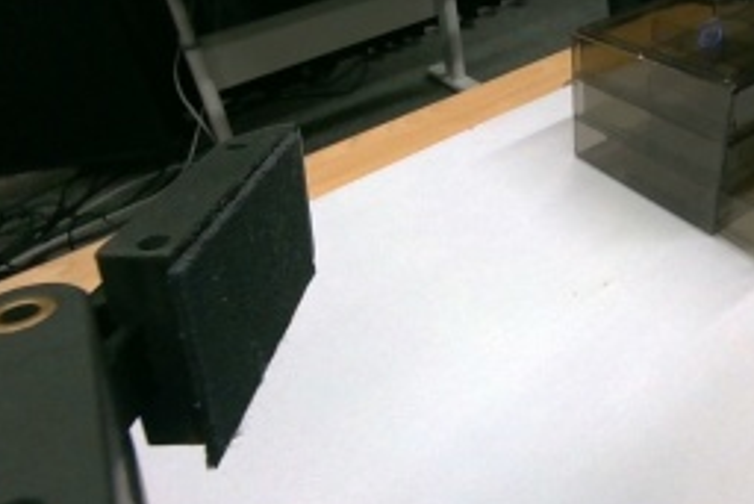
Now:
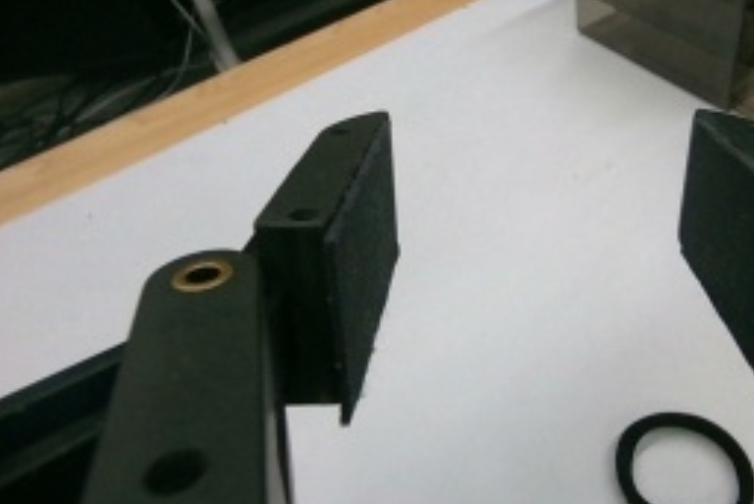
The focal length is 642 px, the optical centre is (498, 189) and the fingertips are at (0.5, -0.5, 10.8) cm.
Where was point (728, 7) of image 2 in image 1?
[711, 144]
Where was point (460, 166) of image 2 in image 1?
[465, 279]
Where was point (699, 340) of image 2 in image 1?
[696, 456]
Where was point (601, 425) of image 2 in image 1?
out of view
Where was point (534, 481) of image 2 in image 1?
out of view
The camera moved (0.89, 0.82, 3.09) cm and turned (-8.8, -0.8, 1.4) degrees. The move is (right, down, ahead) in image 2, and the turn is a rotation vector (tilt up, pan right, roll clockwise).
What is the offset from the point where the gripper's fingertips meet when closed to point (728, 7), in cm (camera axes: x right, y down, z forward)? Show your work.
In image 1: (711, 144)
Lens distortion: small
With the camera's turn undone = (711, 144) rotated by (8.8, 0.8, -1.4) degrees = (724, 37)
Parallax in y = 37 − 7 = 30 px
Pixels from centre = 37 − 189 = -152 px
Depth = (focal length × move down − pixels from centre × move ahead) ÷ parallax = (642 × 0.82 − (-152) × 3.09) ÷ 30 = (526.44 − (-469.68)) ÷ 30 = 996.12 ÷ 30 = 33.2 cm
Right of the camera = (x − centre x) × depth ÷ focal length = (728 − 498) × 33.2 ÷ 642 = 11.9 cm
Down from the camera = (y − centre y) × depth ÷ focal length = (7 − 189) × 33.2 ÷ 642 = -9.4 cm
Offset = (right, down, depth) − fingertips = (11.9, -9.4, 33.2) − (0.5, -0.5, 10.8) = (11.4, -8.9, 22.4) cm
Would the fingertips close on that exact spot? no
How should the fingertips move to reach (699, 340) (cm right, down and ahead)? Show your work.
In image 1: (696, 456)
Lens distortion: small
With the camera's turn undone = (696, 456) rotated by (8.8, 0.8, -1.4) degrees = (701, 343)
Parallax in y = 343 − 340 = 3 px, too small to triangulate
Depth by eye ≈ 26.6 cm
Right of the camera = (x − centre x) × depth ÷ focal length = (699 − 498) × 26.6 ÷ 642 = 8.3 cm
Down from the camera = (y − centre y) × depth ÷ focal length = (340 − 189) × 26.6 ÷ 642 = 6.3 cm
Offset = (right, down, depth) − fingertips = (8.3, 6.3, 26.6) − (0.5, -0.5, 10.8) = (7.8, 6.8, 15.8) cm
Would the fingertips close on that exact spot? no
